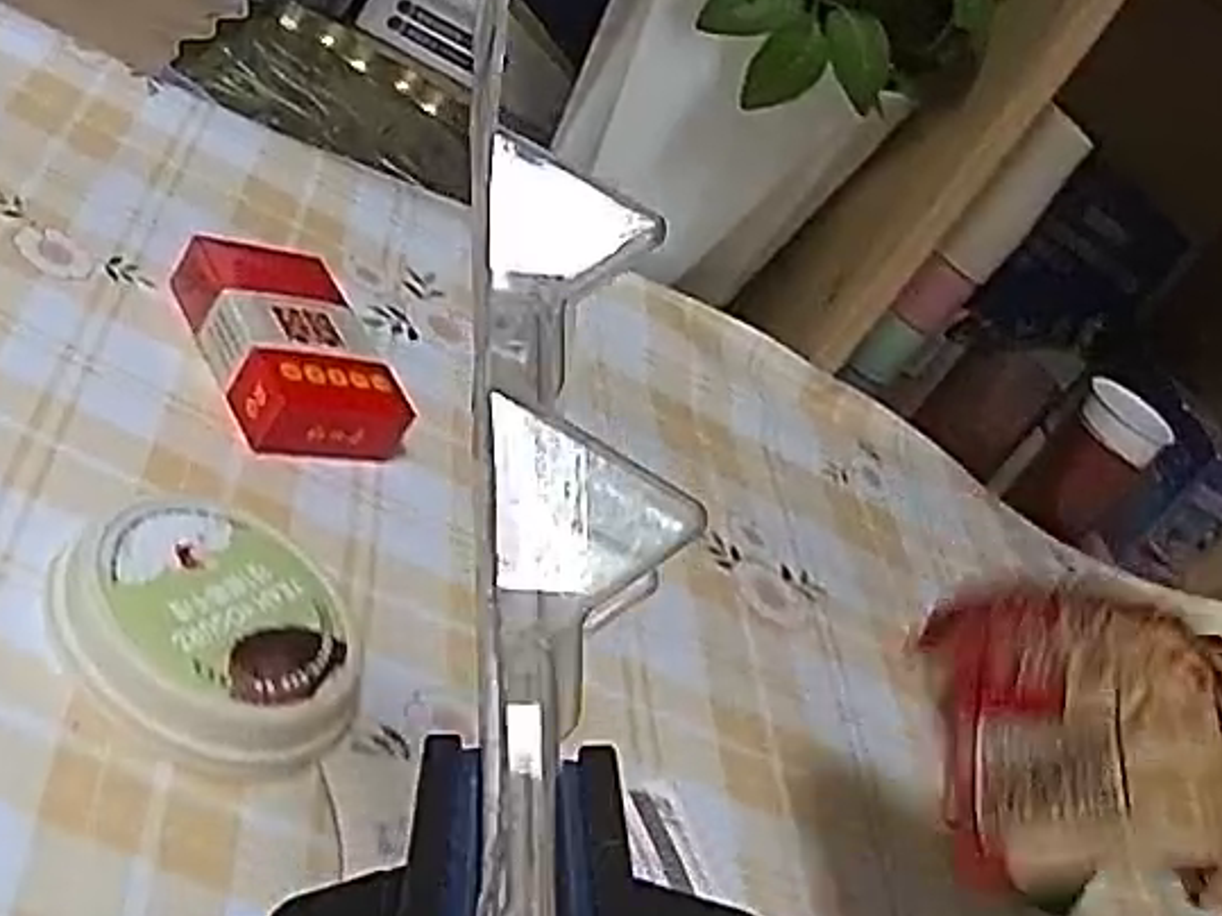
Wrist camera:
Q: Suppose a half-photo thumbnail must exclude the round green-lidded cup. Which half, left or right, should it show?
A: right
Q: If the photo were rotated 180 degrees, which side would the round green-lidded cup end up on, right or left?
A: right
